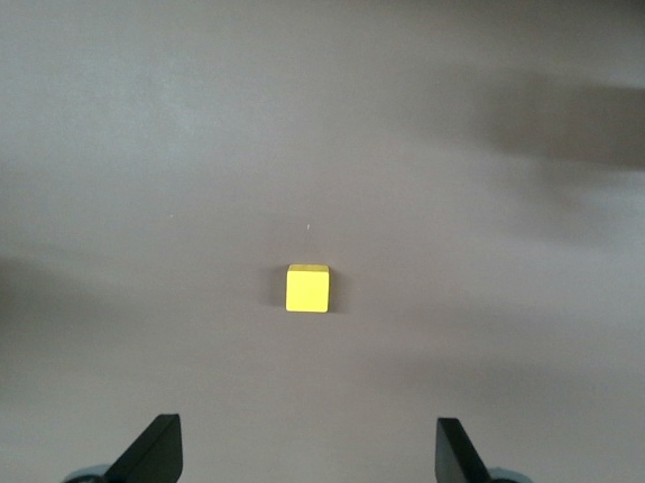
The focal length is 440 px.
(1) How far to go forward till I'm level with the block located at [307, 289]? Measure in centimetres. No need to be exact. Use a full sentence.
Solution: In the pointing direction, the distance still to close between the jaws and the block located at [307, 289] is 36 centimetres.
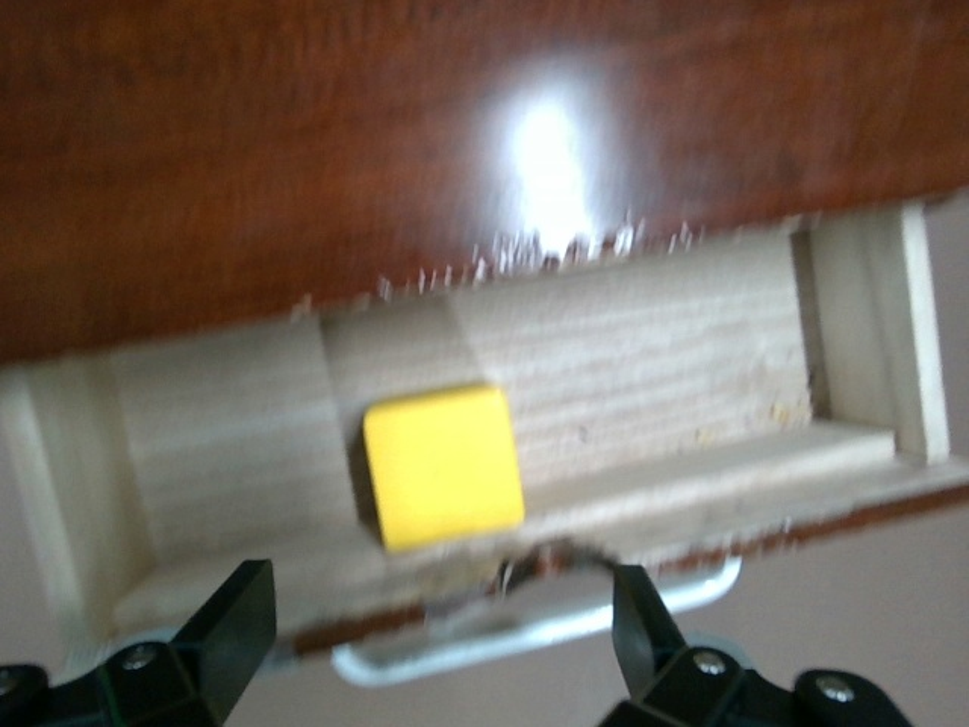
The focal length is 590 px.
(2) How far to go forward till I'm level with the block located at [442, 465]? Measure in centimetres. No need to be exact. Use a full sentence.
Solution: In the pointing direction, the distance still to close between the jaws and the block located at [442, 465] is 4 centimetres.
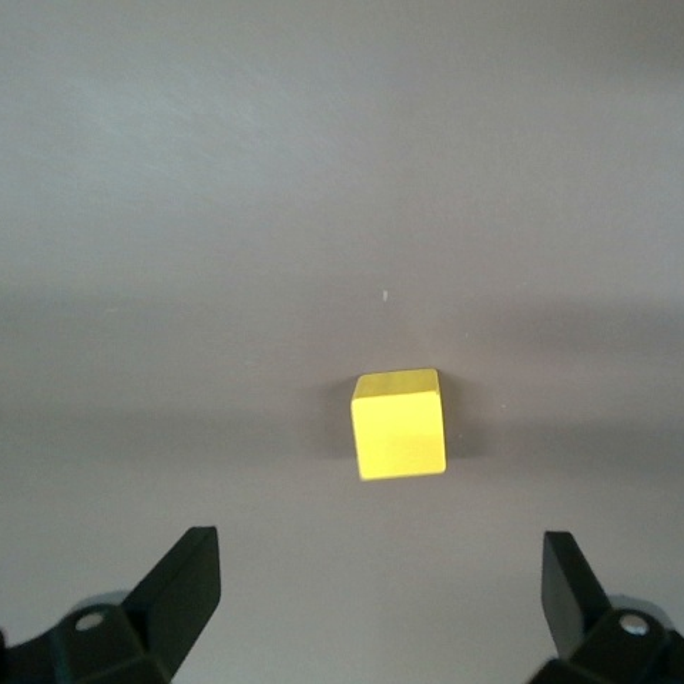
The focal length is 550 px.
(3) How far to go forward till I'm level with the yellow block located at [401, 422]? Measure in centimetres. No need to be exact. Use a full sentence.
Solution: In the pointing direction, the distance still to close between the jaws and the yellow block located at [401, 422] is 15 centimetres.
